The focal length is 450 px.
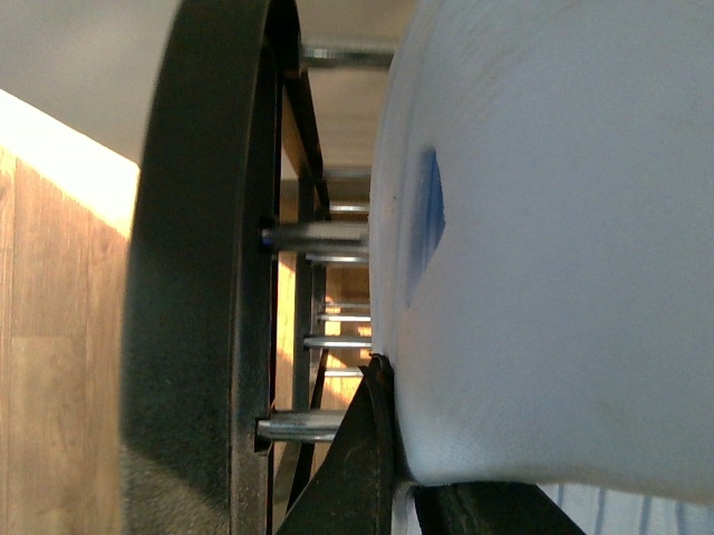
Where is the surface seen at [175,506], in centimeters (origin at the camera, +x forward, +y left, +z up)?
(8.7, 3.6, -4.6)

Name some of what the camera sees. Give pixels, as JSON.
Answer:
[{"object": "slipper", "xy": [558, 222]}]

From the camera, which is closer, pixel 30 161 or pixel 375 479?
pixel 375 479

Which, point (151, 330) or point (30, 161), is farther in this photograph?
point (30, 161)

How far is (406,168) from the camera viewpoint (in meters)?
0.085

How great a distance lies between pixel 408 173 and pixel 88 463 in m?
0.673

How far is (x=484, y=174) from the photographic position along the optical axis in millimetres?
64

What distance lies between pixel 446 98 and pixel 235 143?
0.049 metres

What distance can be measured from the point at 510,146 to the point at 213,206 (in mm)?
62

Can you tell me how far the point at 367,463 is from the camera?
0.211 ft

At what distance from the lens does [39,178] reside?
595 millimetres

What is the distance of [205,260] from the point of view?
0.306 ft

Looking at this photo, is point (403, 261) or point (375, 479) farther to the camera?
point (403, 261)

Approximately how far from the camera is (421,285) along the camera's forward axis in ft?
0.248

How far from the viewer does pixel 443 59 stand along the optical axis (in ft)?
0.254

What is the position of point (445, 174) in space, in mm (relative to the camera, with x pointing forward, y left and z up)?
(71, -14, 16)

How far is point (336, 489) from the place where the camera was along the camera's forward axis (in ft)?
0.201

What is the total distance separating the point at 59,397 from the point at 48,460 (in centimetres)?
8.3
